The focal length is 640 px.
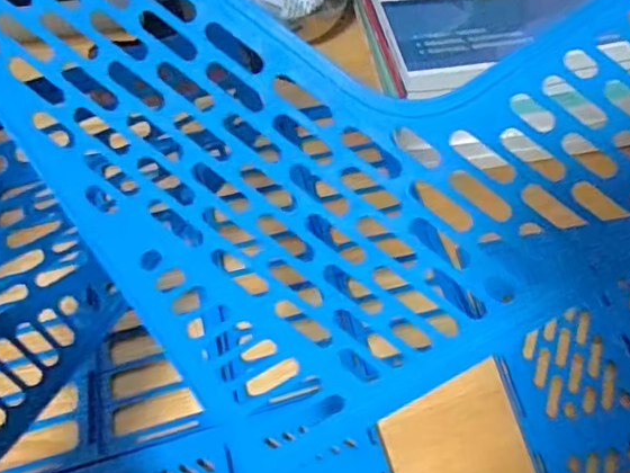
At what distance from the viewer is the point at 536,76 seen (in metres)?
0.224

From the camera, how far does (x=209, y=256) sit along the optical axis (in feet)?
0.876

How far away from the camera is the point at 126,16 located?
25.0 cm

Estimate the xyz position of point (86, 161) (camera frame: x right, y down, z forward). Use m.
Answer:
(-0.093, -0.032, 0.268)

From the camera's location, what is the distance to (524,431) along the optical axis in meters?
0.370

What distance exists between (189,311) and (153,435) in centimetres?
16.2

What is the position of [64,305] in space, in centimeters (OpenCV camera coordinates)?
(-12.3, 3.3, 33.2)

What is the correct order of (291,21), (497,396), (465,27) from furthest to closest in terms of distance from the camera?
1. (291,21)
2. (465,27)
3. (497,396)

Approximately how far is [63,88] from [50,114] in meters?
0.012

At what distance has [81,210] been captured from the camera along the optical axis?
0.895 feet

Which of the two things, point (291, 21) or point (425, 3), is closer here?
point (425, 3)

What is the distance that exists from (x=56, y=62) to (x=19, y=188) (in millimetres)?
73

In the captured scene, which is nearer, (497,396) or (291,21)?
(497,396)

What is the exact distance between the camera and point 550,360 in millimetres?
393

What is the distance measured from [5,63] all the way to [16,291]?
0.349ft

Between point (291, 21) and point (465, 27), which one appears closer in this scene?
point (465, 27)

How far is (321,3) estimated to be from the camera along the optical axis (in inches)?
22.45

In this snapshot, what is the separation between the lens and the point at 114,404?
410 mm

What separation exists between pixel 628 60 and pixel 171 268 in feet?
0.645

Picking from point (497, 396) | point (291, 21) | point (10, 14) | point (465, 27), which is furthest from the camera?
point (291, 21)

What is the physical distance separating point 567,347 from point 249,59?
0.908 ft

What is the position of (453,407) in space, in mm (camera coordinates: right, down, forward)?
(86, 102, 390)

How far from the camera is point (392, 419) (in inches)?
15.23
